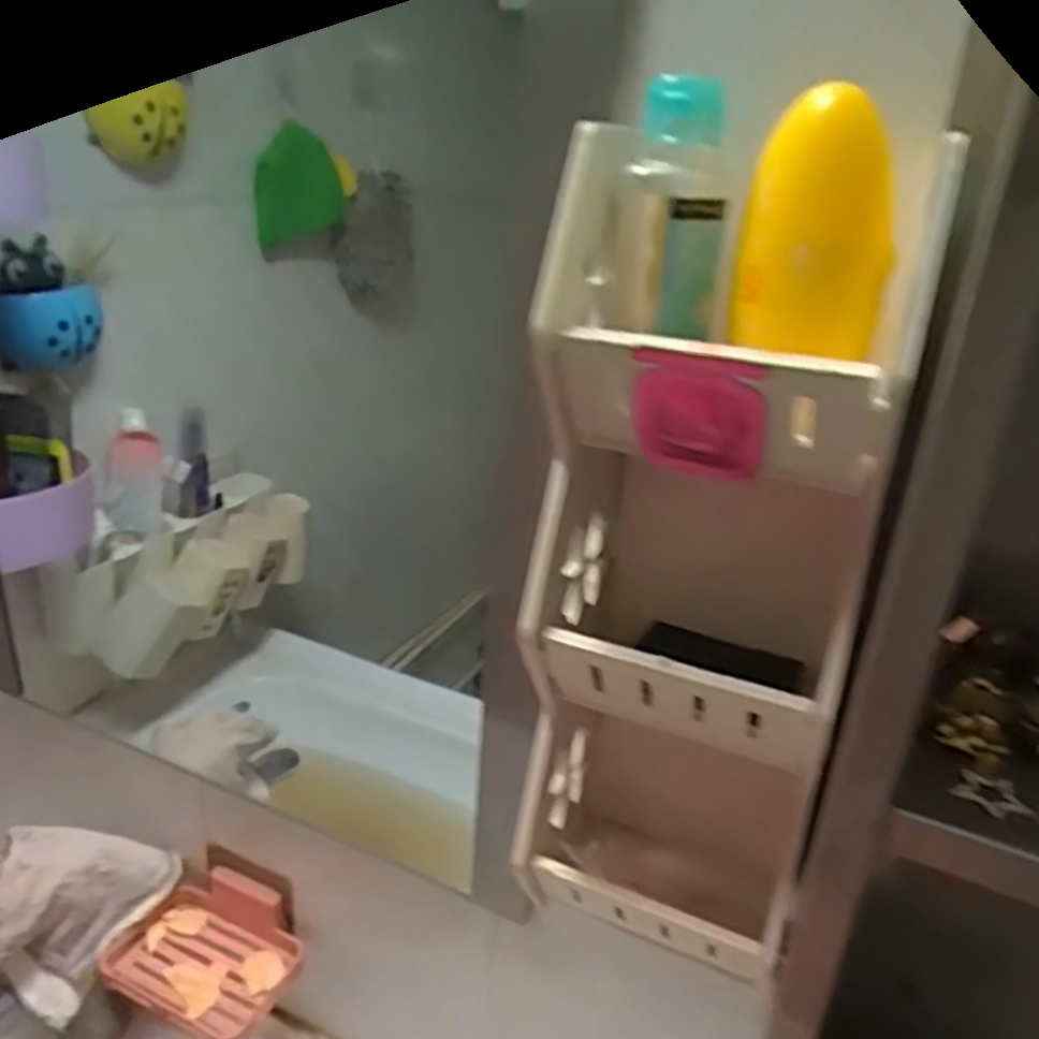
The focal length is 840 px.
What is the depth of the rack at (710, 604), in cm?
36.3
